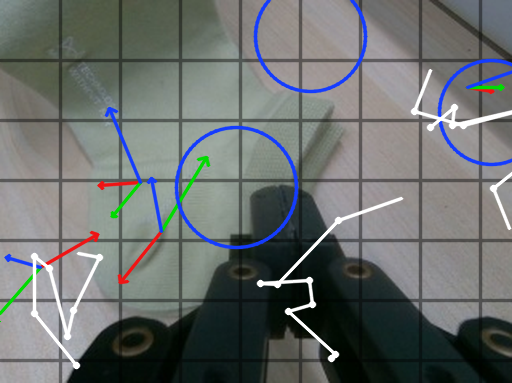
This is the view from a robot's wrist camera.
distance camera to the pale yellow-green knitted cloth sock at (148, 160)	0.123 metres
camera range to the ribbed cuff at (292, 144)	0.108 metres
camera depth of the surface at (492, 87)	0.145 metres
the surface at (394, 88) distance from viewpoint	0.148 metres
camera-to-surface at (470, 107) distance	0.141 metres
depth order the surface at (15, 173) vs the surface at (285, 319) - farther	The surface at (15, 173)
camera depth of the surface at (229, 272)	0.064 metres
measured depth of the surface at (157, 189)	0.115 metres
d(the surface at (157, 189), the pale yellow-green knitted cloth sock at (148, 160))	0.014 metres
